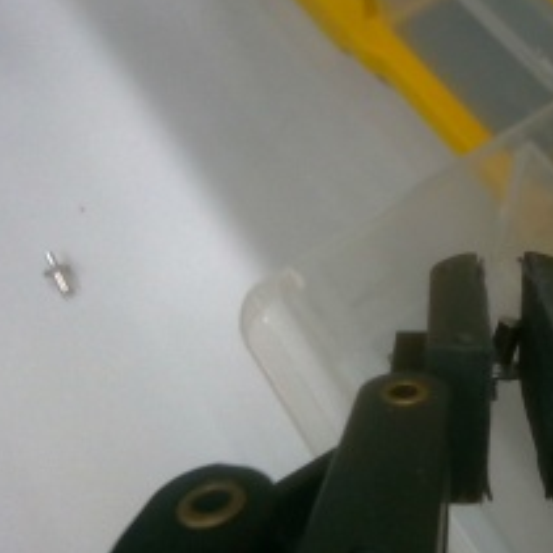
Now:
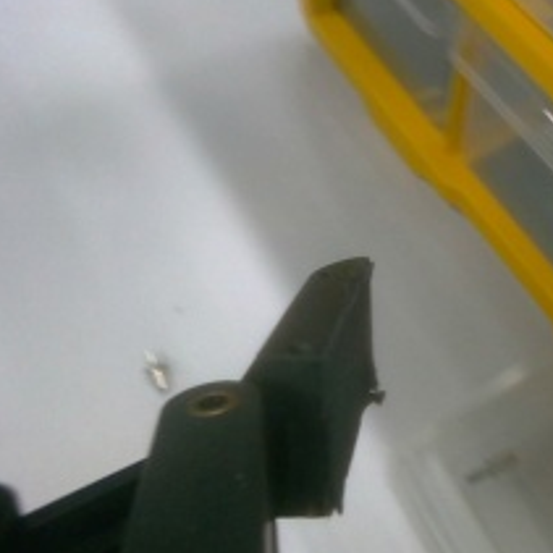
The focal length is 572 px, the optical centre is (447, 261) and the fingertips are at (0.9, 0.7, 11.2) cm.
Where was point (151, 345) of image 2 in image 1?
[53, 248]
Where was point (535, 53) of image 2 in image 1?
out of view
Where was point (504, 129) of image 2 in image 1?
out of view
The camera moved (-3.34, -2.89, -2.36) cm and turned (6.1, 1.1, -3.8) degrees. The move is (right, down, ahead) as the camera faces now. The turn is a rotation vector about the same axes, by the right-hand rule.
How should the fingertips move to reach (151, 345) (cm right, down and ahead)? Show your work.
Same point in image 1: (53, 248)
Lens distortion: small
Corrected for the turn = (53, 248) rotated by (-6.1, -1.1, 3.8) degrees = (36, 282)
Shift in x = 36 − 151 = -115 px
Pixels from centre = 36 − 447 = -411 px
Depth = (focal length × move right − pixels from centre × move ahead) ÷ shift = (572 × (-3.34) − (-411) × (-2.36)) ÷ (-115) = (-1910.48 − 969.96) ÷ (-115) = -2880.44 ÷ (-115) = 25.0 cm
Right of the camera = (x − centre x) × depth ÷ focal length = (151 − 447) × 25.0 ÷ 572 = -12.9 cm
Down from the camera = (y − centre y) × depth ÷ focal length = (345 − 261) × 25.0 ÷ 572 = 3.7 cm
From the fingertips = (right, down, depth) − fingertips = (-12.9, 3.7, 25.0) − (0.9, 0.7, 11.2) = (-13.8, 3.0, 13.8) cm
Between the fingers? no
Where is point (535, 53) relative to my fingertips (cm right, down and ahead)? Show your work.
Same point in image 1: out of view, so can't triangulate
Estimated depth ≈ 19.1 cm
Right of the camera = (x − centre x) × depth ÷ focal length = (535 − 447) × 19.1 ÷ 572 = 2.9 cm
Down from the camera = (y − centre y) × depth ÷ focal length = (53 − 261) × 19.1 ÷ 572 = -6.9 cm
From the fingertips = (right, down, depth) − fingertips = (2.9, -6.9, 19.1) − (0.9, 0.7, 11.2) = (2.0, -7.6, 7.9) cm
Between the fingers? no
